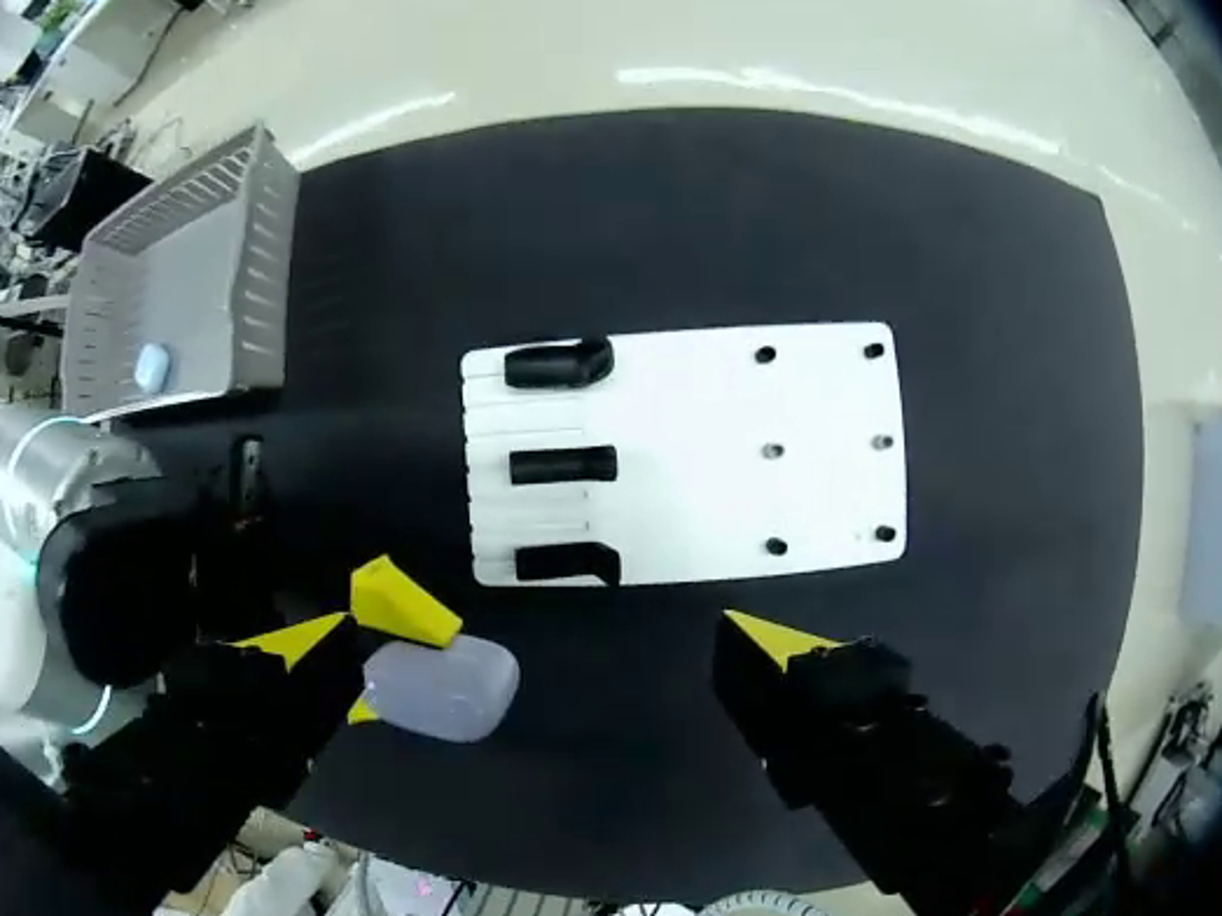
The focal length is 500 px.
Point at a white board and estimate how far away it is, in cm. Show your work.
Location: (746, 447)
Edge pixels: (677, 334), (693, 581)
Size in the image = √((693 − 677)² + (581 − 334)²) = 248 px
True size ≈ 15.7 cm
Depth = focal length × true size ÷ size in the image = 500 × 15.7 ÷ 248 = 31.7 cm
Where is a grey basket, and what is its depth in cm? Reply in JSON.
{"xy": [185, 272], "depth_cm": 39.2}
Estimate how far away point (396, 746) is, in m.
0.335
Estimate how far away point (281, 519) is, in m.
0.357
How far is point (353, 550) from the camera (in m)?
0.344
